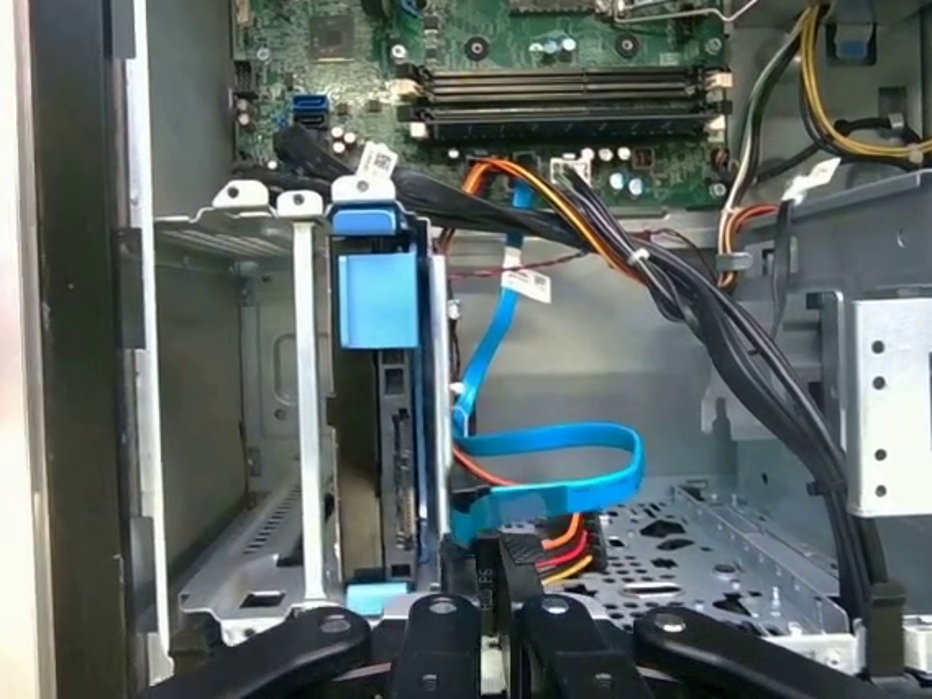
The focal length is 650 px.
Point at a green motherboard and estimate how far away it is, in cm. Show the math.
Location: (473, 10)
Endpoints: (237, 59), (722, 59)
Span in pixels = 722 - 237 = 485 px
Actual span ~ 23.9 cm
Depth = focal length * actual span / span in pixels = 650 * 23.9 / 485 = 32.0 cm
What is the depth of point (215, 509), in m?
0.270
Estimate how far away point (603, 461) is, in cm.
34.3
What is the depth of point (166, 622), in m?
0.173
